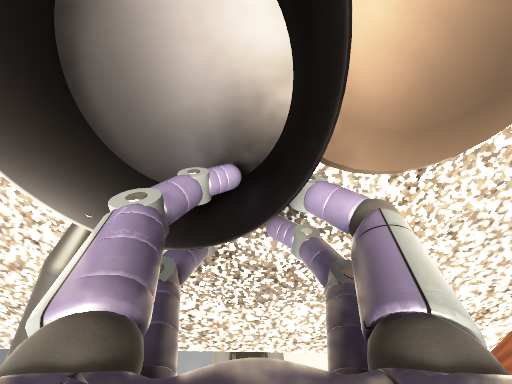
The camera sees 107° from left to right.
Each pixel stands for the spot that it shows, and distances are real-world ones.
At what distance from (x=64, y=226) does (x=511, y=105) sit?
14.89 inches

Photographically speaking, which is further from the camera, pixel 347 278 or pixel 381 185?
pixel 381 185

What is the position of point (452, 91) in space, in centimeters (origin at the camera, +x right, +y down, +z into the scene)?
(12.7, -6.5, 12.3)

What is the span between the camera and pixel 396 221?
0.233 ft

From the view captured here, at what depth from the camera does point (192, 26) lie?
109 mm

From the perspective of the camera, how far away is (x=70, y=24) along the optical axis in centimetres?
11.3

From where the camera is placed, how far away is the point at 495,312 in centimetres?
24.3

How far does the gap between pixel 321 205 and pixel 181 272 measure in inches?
3.45

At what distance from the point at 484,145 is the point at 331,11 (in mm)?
182

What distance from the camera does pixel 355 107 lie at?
0.13 m

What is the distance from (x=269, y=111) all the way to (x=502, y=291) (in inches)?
13.67

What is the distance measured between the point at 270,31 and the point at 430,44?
95 mm

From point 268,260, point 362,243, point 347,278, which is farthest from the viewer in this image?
point 268,260

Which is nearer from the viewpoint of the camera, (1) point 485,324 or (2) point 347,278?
(2) point 347,278

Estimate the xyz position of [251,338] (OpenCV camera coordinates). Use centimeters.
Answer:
(-0.6, 20.5, 26.6)

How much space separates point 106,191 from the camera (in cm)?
13.4

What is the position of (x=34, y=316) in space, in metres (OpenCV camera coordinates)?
(-0.046, 0.026, 0.039)

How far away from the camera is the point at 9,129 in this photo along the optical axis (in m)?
0.10

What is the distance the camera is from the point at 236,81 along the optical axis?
4.76 inches

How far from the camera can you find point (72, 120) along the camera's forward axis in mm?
132

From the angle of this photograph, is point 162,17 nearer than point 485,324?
Yes

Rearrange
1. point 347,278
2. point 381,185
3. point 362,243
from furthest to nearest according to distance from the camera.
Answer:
point 381,185
point 347,278
point 362,243

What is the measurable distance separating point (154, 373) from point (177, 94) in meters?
0.14
